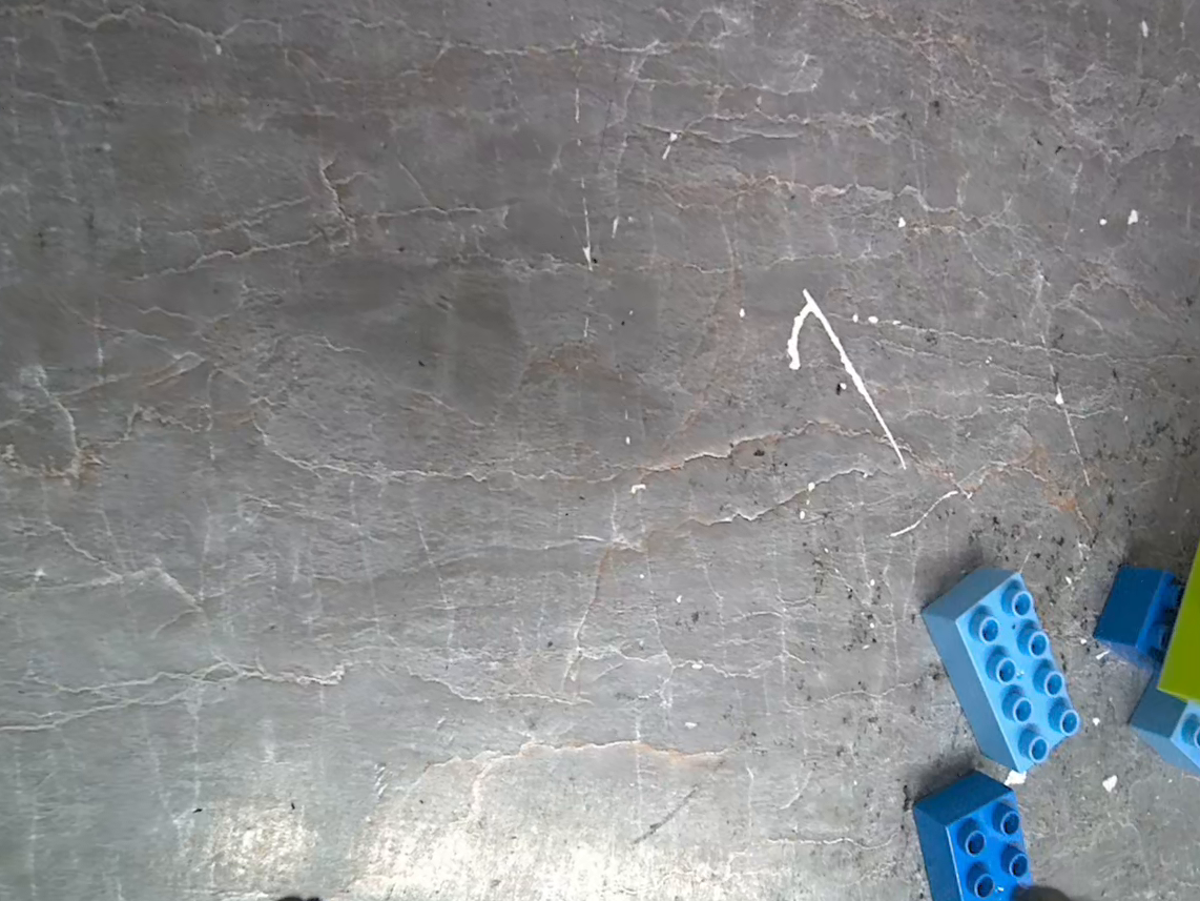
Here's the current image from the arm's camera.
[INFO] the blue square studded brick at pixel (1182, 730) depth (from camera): 0.285 m
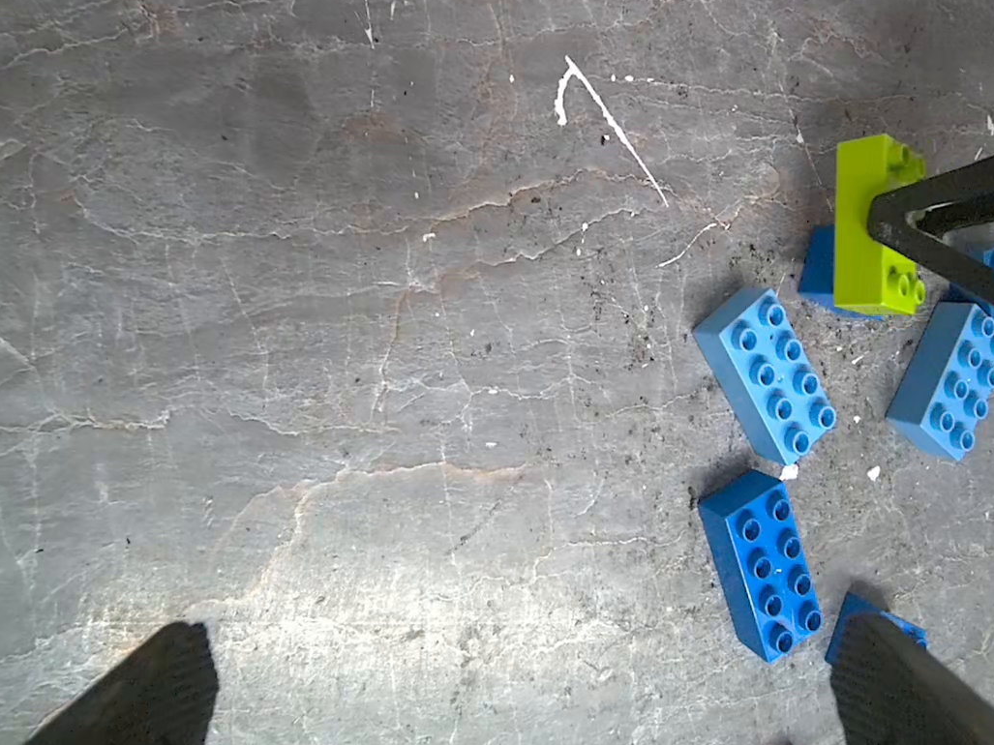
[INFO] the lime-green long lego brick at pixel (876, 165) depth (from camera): 0.250 m
